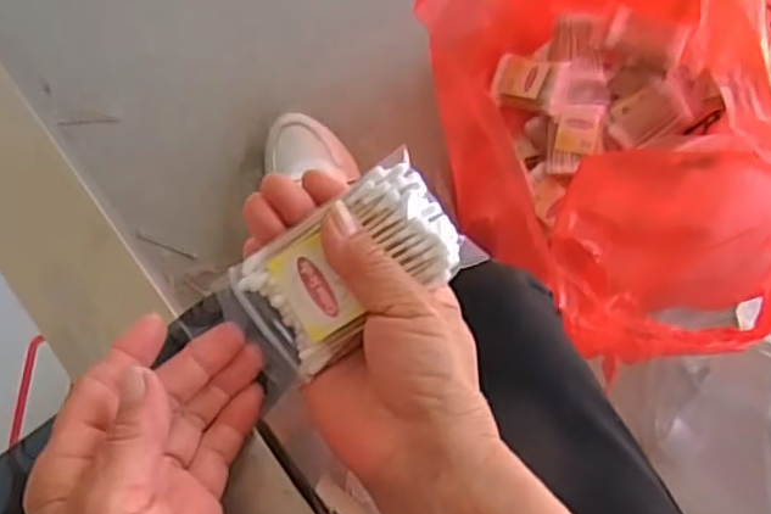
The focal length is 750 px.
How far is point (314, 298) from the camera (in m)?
0.31
